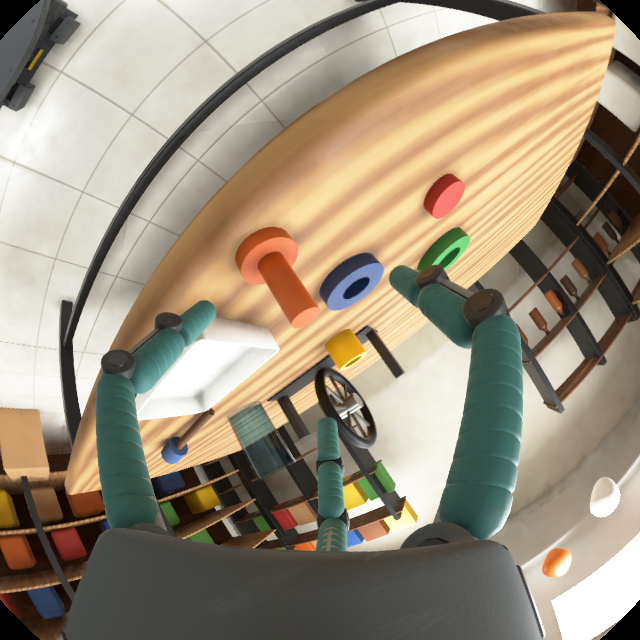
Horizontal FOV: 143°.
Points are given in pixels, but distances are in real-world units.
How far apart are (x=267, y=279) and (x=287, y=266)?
1.5 cm

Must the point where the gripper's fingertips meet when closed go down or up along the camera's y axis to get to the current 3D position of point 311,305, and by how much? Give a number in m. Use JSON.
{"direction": "up", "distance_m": 0.025}

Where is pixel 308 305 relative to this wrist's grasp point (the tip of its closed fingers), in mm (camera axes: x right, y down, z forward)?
(0, -25, -19)

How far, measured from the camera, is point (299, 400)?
0.785 meters

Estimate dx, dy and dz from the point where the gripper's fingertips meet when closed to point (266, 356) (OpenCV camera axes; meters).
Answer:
(-0.050, 0.022, 0.101)

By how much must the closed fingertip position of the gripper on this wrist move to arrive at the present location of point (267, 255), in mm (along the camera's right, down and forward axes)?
(-28, -59, -4)

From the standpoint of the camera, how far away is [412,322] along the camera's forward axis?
29.60 inches

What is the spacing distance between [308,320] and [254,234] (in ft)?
0.216

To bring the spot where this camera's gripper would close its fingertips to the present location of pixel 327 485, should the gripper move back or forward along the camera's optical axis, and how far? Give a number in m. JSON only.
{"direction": "back", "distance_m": 0.033}

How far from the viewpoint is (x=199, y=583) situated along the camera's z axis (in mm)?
14

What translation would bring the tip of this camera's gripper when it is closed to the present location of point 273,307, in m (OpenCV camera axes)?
(-0.039, -0.029, 0.081)

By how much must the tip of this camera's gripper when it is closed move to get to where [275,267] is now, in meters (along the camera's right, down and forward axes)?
(-0.022, -0.050, -0.008)

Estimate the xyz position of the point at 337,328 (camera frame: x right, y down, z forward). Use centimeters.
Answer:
(2.8, 1.3, 40.4)

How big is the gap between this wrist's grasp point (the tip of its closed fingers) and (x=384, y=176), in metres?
0.140

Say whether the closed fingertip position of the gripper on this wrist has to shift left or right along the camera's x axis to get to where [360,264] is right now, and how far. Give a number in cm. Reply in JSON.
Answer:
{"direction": "right", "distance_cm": 4.6}

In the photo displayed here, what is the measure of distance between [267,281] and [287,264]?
17mm

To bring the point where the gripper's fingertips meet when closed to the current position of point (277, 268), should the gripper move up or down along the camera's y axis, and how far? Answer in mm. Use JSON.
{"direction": "up", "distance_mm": 49}

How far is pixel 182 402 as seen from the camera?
275 mm

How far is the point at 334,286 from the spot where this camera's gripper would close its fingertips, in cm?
9.8

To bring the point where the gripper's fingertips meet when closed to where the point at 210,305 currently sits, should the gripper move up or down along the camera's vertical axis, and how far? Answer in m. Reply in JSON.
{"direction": "up", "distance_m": 0.025}
